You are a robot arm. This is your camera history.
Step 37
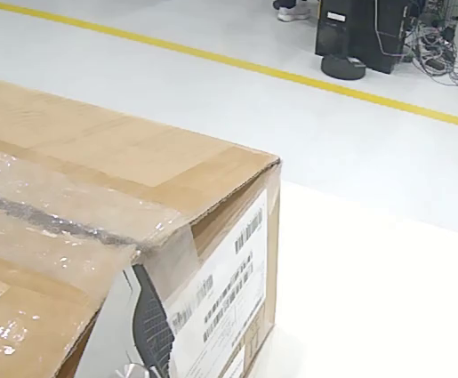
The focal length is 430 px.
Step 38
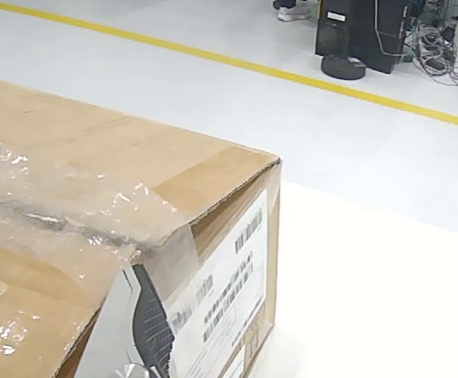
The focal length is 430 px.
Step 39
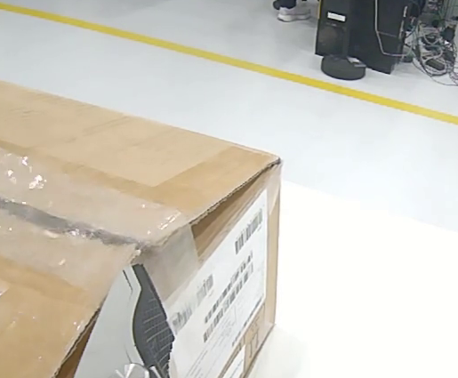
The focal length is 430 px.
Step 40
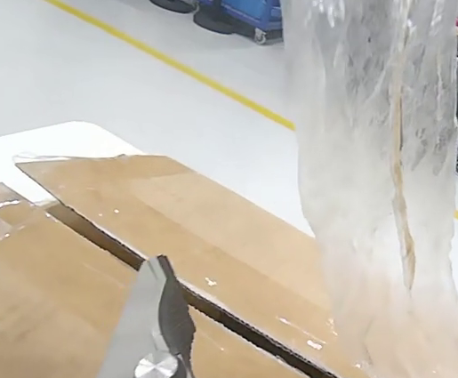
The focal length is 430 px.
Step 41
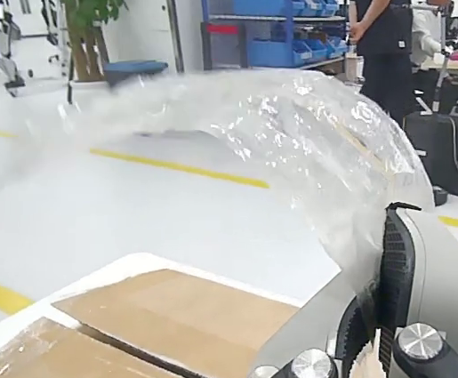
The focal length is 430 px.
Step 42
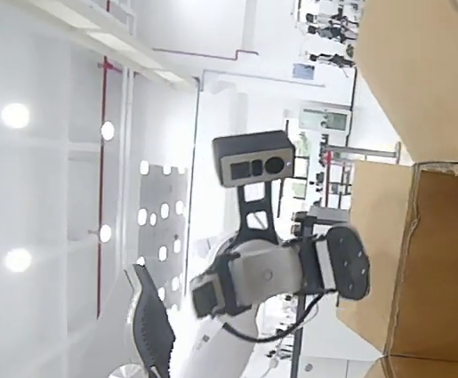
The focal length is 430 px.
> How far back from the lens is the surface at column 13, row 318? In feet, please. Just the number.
15.5
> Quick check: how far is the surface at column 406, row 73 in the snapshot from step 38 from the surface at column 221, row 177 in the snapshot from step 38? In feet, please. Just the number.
7.8
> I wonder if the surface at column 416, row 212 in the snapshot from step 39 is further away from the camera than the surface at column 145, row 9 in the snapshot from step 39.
nope
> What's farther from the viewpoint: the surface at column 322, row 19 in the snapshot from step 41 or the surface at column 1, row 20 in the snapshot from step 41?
surface at column 1, row 20 in the snapshot from step 41
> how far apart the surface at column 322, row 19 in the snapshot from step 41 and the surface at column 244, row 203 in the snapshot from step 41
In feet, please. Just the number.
7.2
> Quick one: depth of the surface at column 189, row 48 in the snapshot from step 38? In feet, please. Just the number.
8.1
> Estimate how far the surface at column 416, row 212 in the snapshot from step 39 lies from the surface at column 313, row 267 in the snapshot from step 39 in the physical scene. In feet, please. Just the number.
3.7
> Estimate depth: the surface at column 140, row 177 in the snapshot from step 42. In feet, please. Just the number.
20.7
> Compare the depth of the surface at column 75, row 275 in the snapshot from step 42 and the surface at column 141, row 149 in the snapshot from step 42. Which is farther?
surface at column 141, row 149 in the snapshot from step 42
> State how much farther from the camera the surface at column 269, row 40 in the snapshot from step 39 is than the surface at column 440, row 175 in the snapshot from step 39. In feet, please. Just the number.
3.4
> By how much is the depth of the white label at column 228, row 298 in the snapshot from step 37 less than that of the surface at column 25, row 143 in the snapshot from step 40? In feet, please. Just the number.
1.3
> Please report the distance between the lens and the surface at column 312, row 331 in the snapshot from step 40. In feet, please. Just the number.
0.7
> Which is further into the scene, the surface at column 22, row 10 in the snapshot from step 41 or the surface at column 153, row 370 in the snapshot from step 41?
surface at column 22, row 10 in the snapshot from step 41
